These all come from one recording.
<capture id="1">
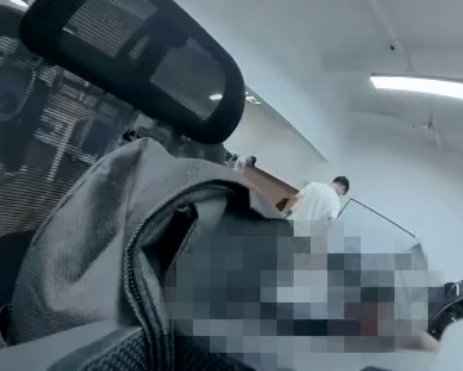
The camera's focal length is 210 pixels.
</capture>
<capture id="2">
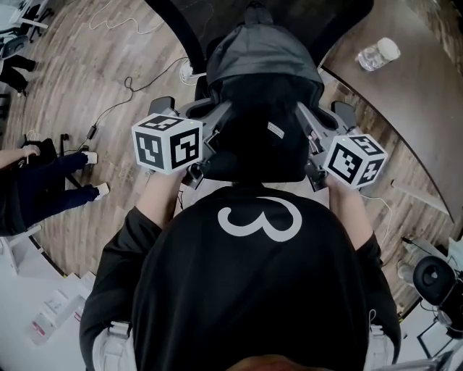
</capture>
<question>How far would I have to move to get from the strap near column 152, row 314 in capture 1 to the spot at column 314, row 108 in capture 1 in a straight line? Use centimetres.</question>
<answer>Just about 413 cm.</answer>
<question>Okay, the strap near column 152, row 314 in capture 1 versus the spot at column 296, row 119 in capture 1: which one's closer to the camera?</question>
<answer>the strap near column 152, row 314 in capture 1</answer>
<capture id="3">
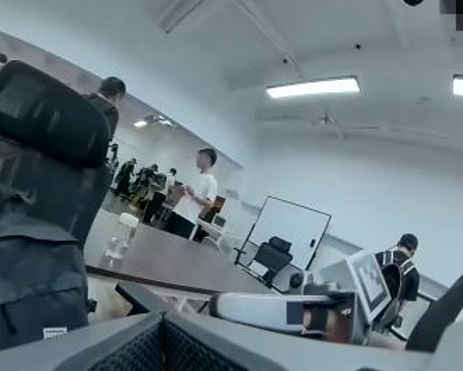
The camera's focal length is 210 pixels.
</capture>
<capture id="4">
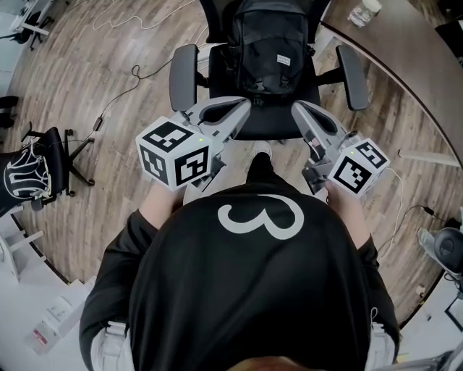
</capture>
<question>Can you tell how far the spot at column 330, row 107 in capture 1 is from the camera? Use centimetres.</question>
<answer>I'd say 379 cm.</answer>
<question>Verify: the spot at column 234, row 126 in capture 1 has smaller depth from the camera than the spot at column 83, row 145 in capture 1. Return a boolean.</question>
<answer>false</answer>
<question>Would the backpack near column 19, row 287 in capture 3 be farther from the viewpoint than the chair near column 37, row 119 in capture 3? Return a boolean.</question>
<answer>false</answer>
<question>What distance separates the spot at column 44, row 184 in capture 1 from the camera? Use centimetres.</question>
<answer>Roughly 22 cm from the viewpoint.</answer>
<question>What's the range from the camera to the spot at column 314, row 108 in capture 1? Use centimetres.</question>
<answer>Looks like 369 cm.</answer>
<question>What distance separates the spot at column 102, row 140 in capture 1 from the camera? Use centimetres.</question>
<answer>Estimated at 28 cm.</answer>
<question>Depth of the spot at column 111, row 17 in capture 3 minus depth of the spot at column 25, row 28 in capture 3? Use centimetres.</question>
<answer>74 cm more distance.</answer>
